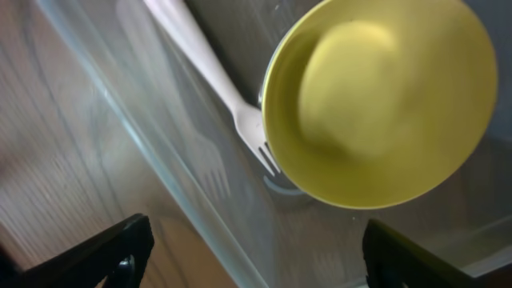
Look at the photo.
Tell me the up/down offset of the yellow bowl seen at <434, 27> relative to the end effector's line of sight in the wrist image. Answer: 7.0 cm up.
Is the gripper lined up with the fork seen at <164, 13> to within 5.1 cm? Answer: No.
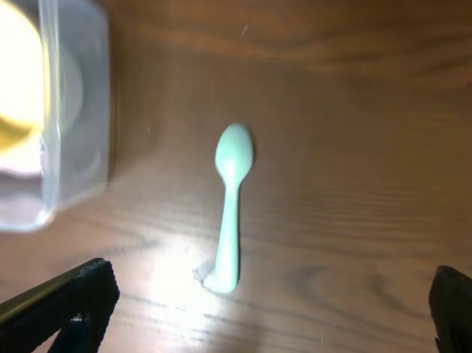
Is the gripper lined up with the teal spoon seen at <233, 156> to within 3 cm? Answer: No.
